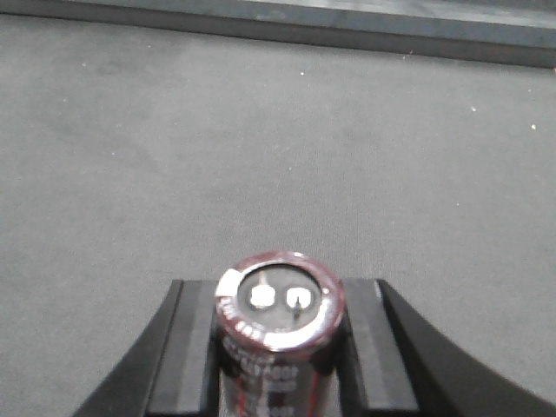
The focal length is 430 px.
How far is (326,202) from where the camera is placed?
1.968 ft

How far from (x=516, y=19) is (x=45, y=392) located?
1.06m

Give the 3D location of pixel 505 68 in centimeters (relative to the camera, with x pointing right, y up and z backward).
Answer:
(46.0, 25.7, -89.1)

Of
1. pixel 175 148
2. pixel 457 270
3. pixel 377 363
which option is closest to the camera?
pixel 377 363

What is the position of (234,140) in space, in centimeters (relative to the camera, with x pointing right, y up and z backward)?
(-7.3, 8.5, -68.7)

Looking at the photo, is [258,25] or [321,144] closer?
[321,144]

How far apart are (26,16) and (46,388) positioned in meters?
0.85

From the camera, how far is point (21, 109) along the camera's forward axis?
27.87 inches

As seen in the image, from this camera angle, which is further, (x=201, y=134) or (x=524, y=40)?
(x=524, y=40)

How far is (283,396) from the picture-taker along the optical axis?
0.10 m

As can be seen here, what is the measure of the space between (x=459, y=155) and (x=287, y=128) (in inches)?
10.92

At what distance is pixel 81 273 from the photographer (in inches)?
19.57

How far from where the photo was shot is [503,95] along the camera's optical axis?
819 millimetres

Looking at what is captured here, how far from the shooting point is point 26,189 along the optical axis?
0.58 m

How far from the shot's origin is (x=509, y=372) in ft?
1.45

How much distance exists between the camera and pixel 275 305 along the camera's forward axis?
0.10 m

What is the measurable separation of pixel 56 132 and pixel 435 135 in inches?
23.97

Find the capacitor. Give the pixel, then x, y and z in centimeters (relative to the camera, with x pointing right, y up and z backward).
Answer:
(278, 304), at (0.0, -2.5, -9.7)
